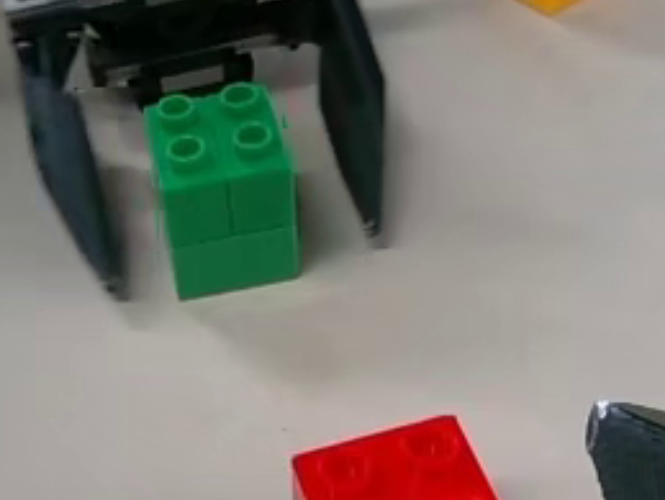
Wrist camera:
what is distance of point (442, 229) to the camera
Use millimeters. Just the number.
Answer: 265
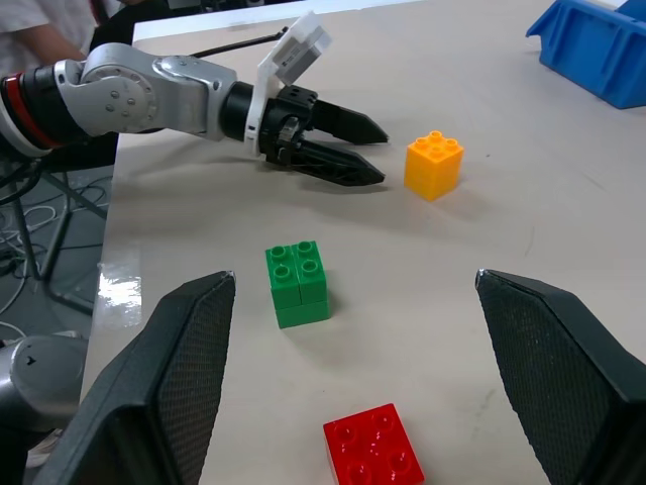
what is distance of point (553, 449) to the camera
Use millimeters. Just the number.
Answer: 71
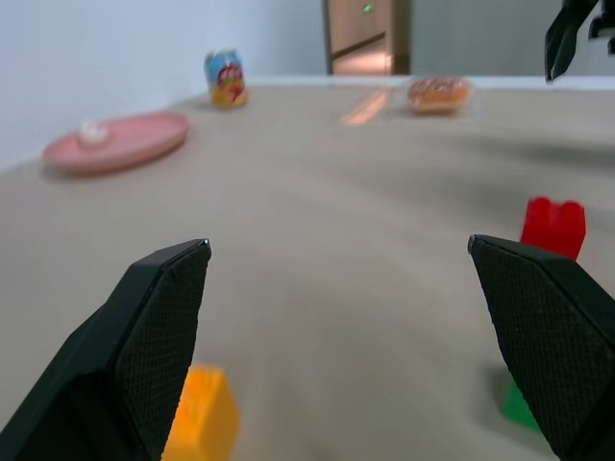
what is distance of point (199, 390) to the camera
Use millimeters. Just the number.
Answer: 145
